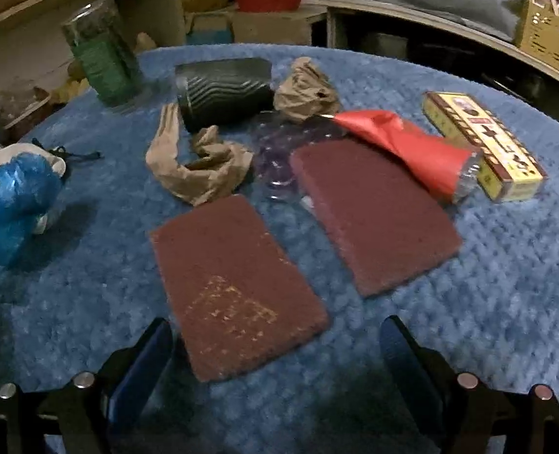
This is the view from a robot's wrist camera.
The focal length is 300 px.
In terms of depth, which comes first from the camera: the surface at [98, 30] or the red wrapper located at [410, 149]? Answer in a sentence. The red wrapper located at [410, 149] is closest.
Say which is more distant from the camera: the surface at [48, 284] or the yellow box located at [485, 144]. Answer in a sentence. It would be the yellow box located at [485, 144].
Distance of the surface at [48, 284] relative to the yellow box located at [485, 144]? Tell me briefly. 30.6 centimetres or so.
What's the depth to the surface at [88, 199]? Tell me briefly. Roughly 18.3 centimetres.
